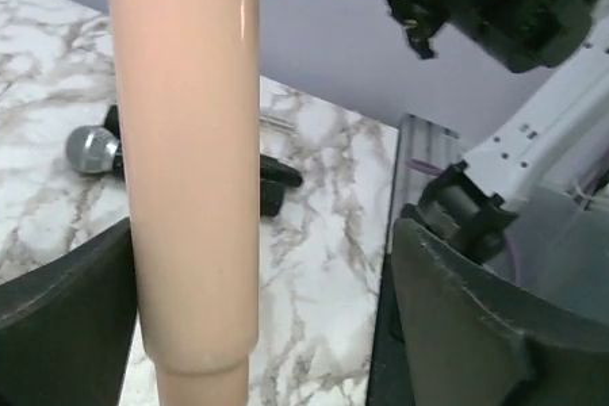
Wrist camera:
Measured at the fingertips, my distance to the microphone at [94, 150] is 0.433 m.
